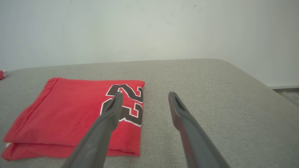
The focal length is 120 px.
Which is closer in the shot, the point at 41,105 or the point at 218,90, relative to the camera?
the point at 41,105

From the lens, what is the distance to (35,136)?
0.165m

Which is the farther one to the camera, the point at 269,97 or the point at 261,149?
the point at 269,97

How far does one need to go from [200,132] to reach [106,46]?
0.649 m

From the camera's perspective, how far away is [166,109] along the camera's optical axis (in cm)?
22.8

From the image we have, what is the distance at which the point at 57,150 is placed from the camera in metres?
0.163

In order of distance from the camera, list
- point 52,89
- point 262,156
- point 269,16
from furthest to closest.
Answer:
point 269,16 → point 52,89 → point 262,156

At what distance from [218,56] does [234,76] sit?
359mm

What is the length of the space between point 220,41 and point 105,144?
72.4 cm

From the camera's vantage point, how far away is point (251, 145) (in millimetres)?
171

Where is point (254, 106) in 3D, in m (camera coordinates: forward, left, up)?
(0.232, -0.220, -0.029)

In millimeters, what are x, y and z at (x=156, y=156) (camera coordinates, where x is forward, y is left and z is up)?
(167, -11, -93)

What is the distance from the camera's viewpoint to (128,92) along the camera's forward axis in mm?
222

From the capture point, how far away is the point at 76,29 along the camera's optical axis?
55.1 cm

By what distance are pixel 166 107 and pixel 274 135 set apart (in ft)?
0.622

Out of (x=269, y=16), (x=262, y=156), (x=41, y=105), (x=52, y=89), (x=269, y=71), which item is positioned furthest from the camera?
(x=269, y=71)

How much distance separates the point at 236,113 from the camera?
0.219 meters

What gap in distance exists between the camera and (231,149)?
16.9 cm

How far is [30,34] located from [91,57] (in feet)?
1.054

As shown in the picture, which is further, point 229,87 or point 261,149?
point 229,87

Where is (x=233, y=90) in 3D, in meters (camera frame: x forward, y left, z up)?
(0.277, -0.206, 0.005)

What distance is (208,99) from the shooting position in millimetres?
249

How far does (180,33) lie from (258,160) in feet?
1.881
